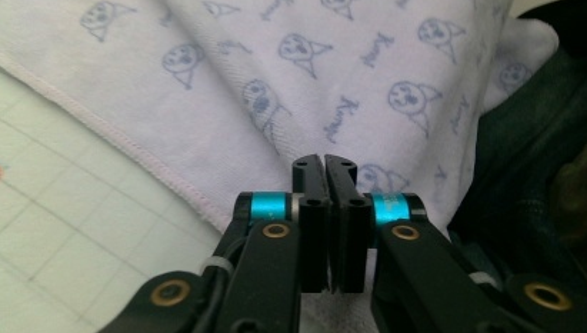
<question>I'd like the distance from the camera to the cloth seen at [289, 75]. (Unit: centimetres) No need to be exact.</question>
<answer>Estimated at 14 centimetres.</answer>
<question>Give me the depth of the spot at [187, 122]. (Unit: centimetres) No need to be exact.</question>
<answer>Roughly 13 centimetres from the viewpoint.</answer>
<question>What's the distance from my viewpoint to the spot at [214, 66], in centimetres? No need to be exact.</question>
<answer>That's 14 centimetres.</answer>
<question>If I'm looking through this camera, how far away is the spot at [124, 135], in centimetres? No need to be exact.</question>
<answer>13 centimetres, roughly.</answer>
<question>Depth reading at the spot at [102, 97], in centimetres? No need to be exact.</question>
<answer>It's about 14 centimetres away.</answer>
